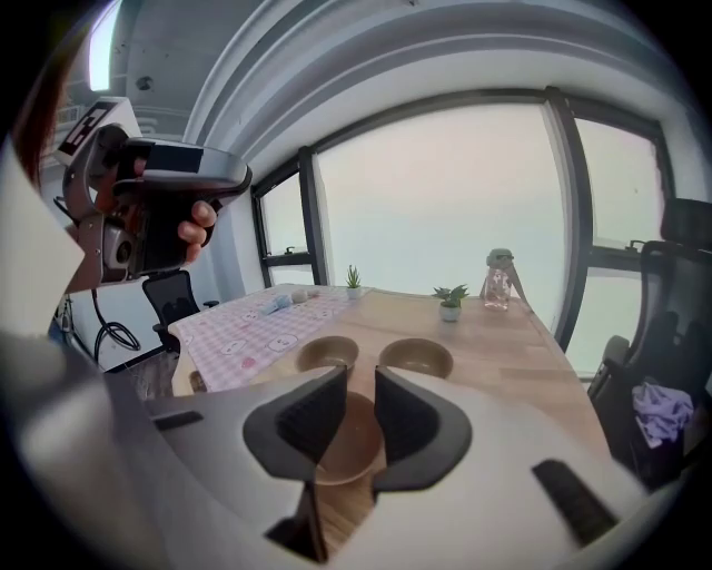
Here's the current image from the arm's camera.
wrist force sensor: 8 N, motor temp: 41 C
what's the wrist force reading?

8 N

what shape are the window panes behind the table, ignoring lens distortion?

They're rectangular.

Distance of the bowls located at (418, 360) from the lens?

~11.0 inches

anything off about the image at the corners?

Yes, dark fisheye vignetting

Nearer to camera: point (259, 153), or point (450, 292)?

point (450, 292)

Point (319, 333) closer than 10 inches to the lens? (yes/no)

no

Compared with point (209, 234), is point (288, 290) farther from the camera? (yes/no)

yes

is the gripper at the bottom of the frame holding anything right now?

It doesn't look like it's gripping anything; its jaws are apart with a bowl visible beyond them.

